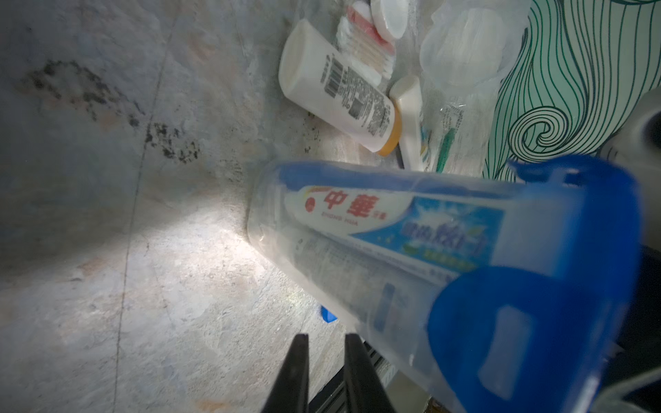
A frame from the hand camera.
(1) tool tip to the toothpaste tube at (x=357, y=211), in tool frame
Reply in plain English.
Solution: The hand-frame displacement from the fingertips to the toothpaste tube at (x=357, y=211) is 12 millimetres right, 49 millimetres up and 16 millimetres forward.
